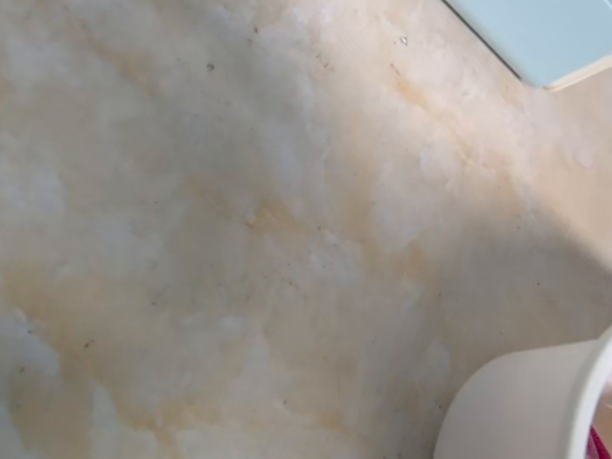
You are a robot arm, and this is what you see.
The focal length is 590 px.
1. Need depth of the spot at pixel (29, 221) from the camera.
Roughly 0.145 m.
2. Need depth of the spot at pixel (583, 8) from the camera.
Roughly 0.187 m.
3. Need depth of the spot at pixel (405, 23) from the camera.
Roughly 0.208 m.
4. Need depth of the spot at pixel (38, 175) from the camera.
Roughly 0.148 m.
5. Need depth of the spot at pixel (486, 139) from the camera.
Roughly 0.218 m.
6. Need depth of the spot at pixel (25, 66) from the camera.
Roughly 0.151 m.
